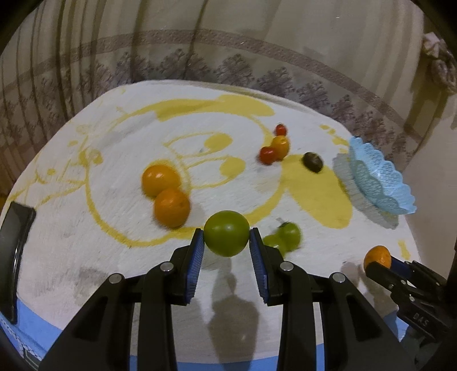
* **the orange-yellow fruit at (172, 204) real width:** 3.6cm
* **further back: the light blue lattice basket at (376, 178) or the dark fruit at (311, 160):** The dark fruit
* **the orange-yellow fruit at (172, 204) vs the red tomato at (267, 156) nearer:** The orange-yellow fruit
